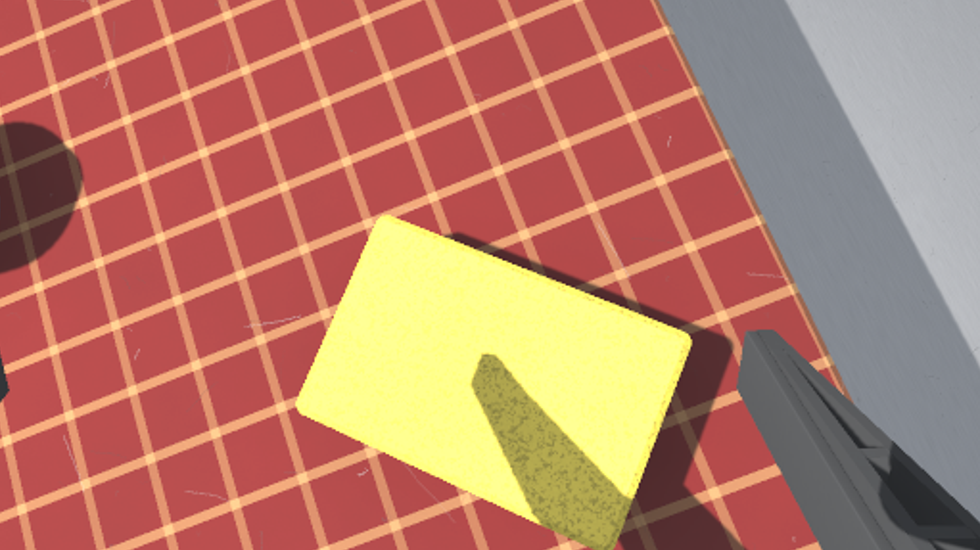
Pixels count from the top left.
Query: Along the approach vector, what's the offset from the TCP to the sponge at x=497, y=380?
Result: About 9.5 cm.
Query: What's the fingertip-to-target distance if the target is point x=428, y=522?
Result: Around 16.6 cm, I'd say.
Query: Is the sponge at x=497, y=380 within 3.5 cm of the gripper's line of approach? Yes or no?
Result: no
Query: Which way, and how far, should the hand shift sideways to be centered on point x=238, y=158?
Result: For point x=238, y=158: 6.3 cm to the left.
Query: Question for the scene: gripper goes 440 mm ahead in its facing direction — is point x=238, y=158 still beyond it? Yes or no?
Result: no
